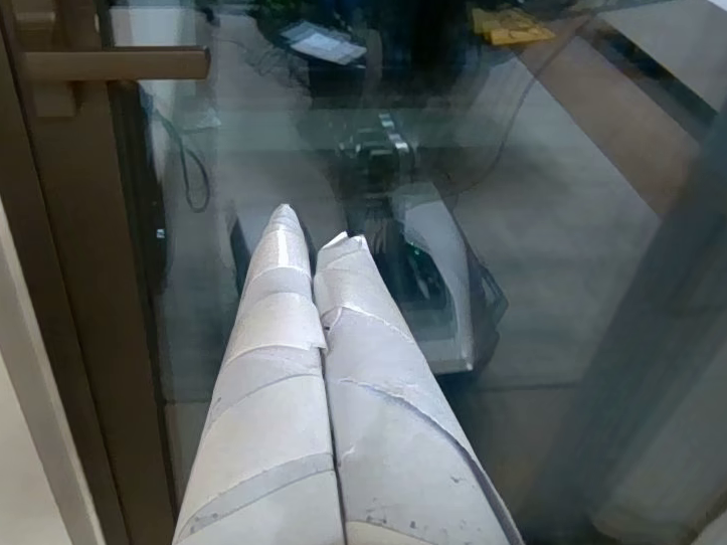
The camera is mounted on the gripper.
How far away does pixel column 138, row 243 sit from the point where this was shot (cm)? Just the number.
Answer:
54.1
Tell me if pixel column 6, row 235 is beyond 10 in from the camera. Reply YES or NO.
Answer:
YES
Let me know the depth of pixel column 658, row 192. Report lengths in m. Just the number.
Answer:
0.662
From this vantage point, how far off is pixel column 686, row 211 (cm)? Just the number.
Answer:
68.2
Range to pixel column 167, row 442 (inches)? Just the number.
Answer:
28.5
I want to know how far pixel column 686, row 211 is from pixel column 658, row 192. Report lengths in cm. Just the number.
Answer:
4.2
